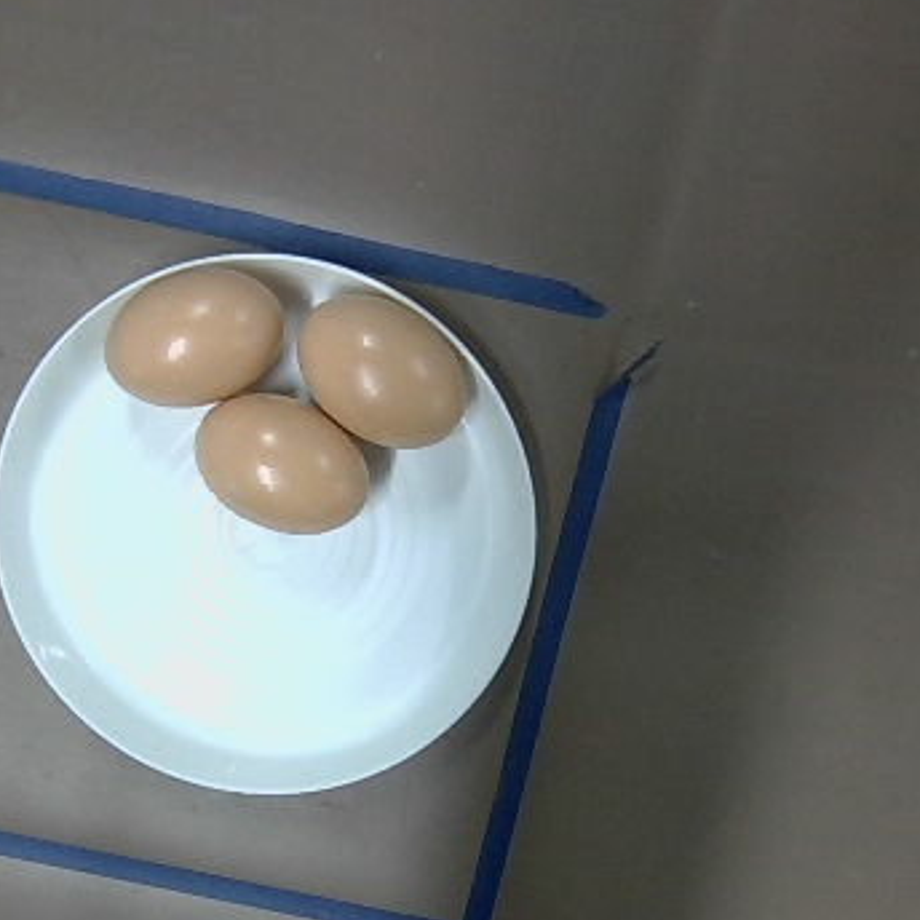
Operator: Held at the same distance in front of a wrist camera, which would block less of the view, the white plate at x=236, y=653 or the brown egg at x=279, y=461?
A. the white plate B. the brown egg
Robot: B
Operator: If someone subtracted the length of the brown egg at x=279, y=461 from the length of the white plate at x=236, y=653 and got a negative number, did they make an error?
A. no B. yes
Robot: B
